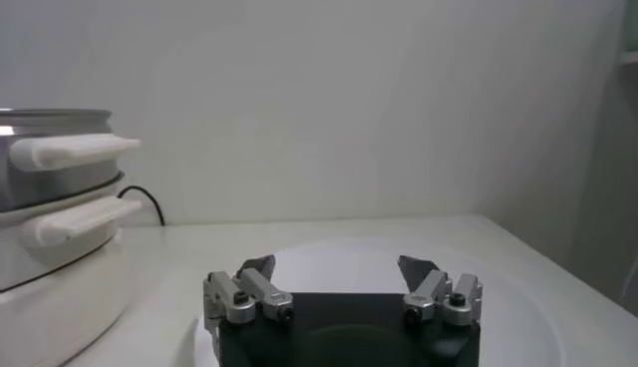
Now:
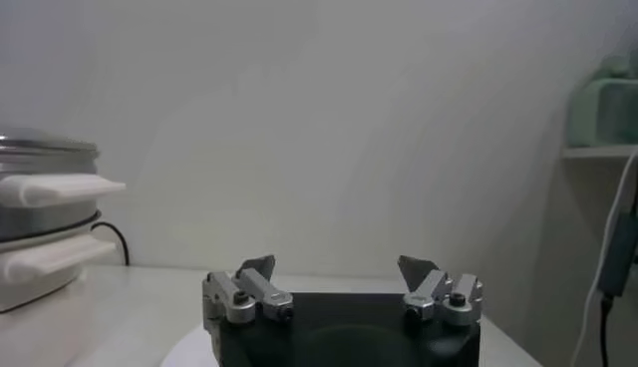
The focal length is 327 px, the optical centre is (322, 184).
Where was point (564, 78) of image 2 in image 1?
out of view
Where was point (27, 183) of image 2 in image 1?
[37, 144]
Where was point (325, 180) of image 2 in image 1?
[348, 120]
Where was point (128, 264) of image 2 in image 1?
[163, 224]
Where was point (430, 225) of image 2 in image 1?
[464, 158]
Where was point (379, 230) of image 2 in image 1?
[409, 168]
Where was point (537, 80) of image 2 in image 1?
out of view
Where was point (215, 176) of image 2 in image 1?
[234, 128]
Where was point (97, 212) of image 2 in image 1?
[120, 173]
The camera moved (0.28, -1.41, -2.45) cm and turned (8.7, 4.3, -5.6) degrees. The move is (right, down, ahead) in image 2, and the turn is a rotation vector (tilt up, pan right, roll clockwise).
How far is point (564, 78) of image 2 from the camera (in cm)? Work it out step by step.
Same point in image 1: out of view, so can't triangulate
Depth ~ 62.6 cm
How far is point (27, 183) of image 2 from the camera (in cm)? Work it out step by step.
Same point in image 1: (37, 144)
Lens distortion: small
Corrected for the turn = (37, 144) rotated by (-8.7, -4.3, 5.6) degrees = (-1, 162)
Disparity in x = -1 - 27 = -28 px
Pixels from centre = -1 - 322 = -323 px
Depth = (focal length * move right - pixels from centre * move ahead) / disparity = (327 * 0.28 - (-323) * (-2.45)) / (-28) = (91.56 - 791.35) / (-28) = -699.79 / (-28) = 25.0 cm
